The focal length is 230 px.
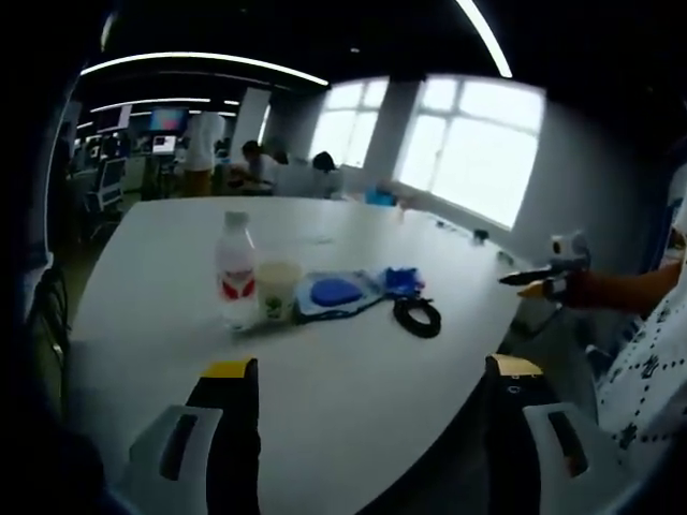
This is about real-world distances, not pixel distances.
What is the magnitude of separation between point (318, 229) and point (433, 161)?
91.45 inches

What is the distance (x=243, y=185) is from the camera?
243.1cm

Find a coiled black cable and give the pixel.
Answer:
(417, 315)

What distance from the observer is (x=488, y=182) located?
2127 mm

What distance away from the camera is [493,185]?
6.882 ft

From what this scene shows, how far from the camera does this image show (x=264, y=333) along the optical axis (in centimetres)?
31.1

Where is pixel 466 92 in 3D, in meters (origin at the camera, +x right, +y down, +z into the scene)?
(1.254, -2.143, 2.035)

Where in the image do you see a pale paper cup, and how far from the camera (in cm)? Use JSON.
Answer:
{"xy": [278, 290], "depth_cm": 30.5}

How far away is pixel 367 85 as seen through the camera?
298.3 cm

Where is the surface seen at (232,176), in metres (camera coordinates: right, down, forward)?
(-1.761, -1.161, 2.469)

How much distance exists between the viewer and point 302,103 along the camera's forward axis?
4237 millimetres

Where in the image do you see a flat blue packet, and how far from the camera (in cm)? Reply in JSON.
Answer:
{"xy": [334, 292], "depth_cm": 44.5}

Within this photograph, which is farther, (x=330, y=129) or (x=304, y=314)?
(x=330, y=129)

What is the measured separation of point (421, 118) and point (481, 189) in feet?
4.23

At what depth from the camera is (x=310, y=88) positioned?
388.8 cm

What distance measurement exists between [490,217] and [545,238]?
0.68 metres

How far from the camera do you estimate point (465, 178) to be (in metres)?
2.31

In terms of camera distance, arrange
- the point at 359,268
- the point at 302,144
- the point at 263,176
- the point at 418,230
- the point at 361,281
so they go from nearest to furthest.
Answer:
the point at 361,281 → the point at 359,268 → the point at 418,230 → the point at 263,176 → the point at 302,144

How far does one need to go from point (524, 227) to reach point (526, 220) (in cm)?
8.2

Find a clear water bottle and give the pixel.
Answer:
(235, 268)

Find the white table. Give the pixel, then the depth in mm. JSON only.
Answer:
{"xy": [355, 408], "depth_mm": 241}

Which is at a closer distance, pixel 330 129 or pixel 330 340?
pixel 330 340

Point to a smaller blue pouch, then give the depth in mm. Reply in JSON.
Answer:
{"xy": [403, 281], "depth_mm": 572}
